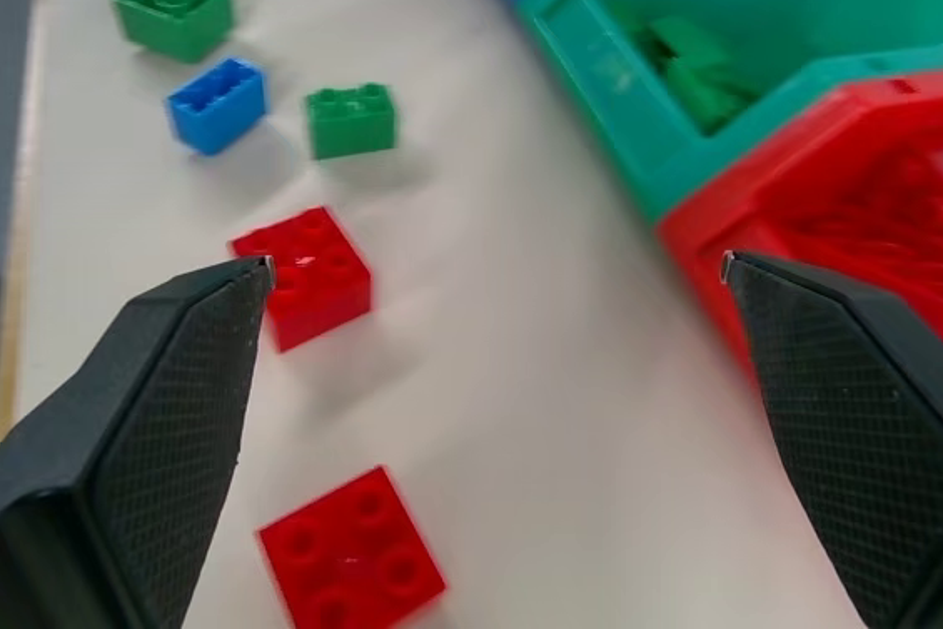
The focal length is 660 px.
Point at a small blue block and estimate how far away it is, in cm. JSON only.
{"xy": [216, 107], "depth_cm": 23.2}
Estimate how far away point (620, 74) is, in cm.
24.2
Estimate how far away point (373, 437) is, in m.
0.182
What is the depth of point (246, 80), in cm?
24.0
